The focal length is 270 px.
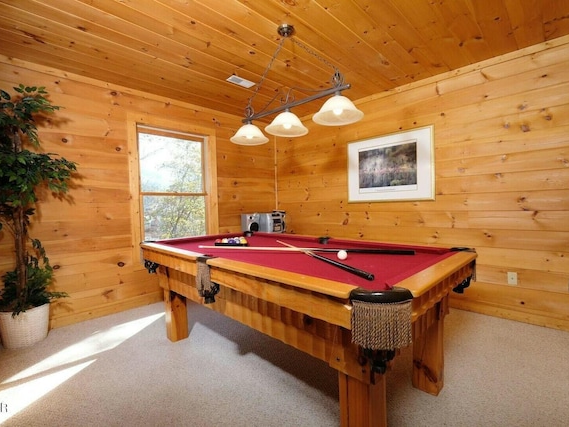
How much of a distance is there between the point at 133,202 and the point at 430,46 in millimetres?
3222

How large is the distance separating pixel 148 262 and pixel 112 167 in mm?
1303

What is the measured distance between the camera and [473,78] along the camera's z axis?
8.40 feet

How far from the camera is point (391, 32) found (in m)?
2.06

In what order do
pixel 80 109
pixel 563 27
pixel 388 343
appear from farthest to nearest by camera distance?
pixel 80 109 > pixel 563 27 > pixel 388 343

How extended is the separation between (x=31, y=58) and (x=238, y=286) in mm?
2742

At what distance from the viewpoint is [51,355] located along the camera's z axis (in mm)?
2011

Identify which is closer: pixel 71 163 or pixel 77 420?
pixel 77 420

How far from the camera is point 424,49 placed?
2.31 meters

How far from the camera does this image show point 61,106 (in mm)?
2509

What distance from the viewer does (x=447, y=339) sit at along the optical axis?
2.14 m

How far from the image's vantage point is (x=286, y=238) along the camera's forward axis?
2.45m

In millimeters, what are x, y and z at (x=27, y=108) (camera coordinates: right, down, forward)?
(-2004, -818, 2109)

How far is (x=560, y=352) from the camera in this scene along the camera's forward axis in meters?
1.91

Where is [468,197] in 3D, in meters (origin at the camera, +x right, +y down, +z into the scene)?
(1.77, -0.15, 2.61)

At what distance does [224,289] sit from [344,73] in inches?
90.8

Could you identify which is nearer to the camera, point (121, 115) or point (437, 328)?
point (437, 328)

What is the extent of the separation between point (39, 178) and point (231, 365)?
2.11 meters

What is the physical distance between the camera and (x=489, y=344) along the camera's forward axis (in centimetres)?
204

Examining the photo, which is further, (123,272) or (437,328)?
(123,272)

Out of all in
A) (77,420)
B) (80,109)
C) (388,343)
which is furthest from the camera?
(80,109)

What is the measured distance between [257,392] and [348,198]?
2476mm

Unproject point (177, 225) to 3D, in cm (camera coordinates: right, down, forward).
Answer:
(-135, 15, 341)
